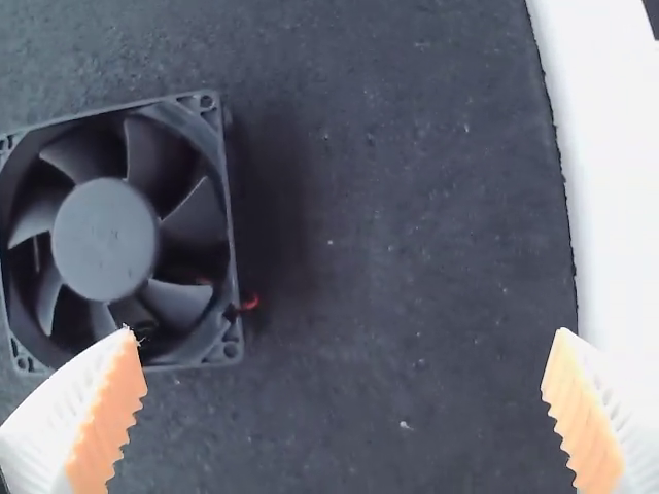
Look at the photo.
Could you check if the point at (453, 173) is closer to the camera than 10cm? Nope
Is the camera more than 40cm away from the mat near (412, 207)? Nope
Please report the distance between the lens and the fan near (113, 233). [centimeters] 18.1cm.
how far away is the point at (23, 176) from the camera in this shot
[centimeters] Depth: 17.9cm.
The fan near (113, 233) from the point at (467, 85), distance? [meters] Estimated: 0.147m.
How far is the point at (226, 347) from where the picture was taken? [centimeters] Approximately 18.2cm.
